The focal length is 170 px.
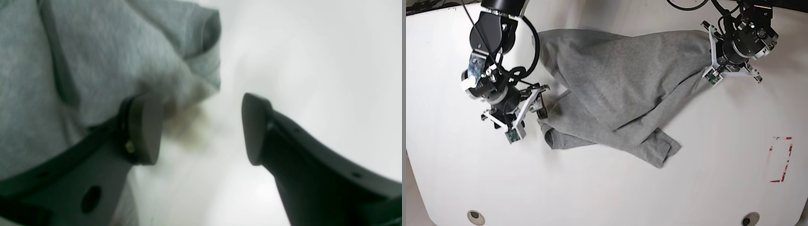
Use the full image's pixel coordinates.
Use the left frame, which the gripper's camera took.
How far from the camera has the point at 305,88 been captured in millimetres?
201

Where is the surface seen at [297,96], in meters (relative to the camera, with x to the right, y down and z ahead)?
(0.111, -0.019, 0.199)

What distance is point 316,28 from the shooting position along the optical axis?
0.208m

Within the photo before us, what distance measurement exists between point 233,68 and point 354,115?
0.149 meters

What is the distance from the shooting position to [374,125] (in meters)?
0.195

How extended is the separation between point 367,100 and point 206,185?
0.692ft

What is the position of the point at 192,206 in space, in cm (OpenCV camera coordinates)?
(-0.9, 9.8, 18.1)

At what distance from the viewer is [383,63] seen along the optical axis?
8.09 inches

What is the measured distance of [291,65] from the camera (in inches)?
7.98

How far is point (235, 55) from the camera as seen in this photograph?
0.200 m

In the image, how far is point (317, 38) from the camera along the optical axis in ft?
0.679

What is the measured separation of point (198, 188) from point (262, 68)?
15.3 cm

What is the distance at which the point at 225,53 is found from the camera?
198 millimetres

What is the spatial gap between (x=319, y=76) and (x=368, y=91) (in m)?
0.060

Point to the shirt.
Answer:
(94, 62)
